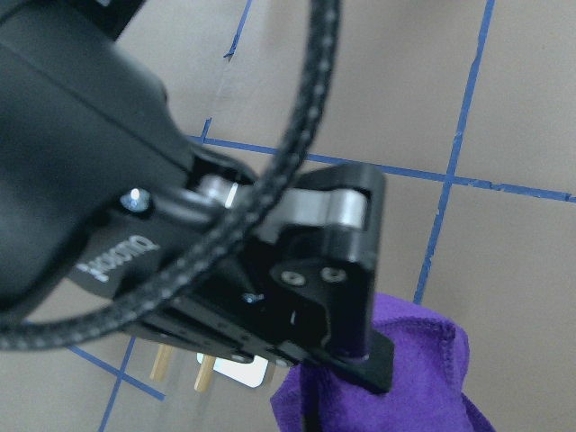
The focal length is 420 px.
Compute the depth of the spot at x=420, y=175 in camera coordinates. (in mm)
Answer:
541 mm.
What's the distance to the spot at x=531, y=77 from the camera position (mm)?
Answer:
513 mm.
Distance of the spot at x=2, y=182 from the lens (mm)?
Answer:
80 mm.
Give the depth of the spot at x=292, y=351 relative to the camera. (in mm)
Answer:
144 mm.
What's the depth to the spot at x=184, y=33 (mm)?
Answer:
795 mm.
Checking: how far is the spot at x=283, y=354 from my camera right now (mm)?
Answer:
147 mm.
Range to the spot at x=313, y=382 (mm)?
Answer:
167 mm.
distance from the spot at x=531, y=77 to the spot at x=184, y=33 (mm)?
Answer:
601 mm.
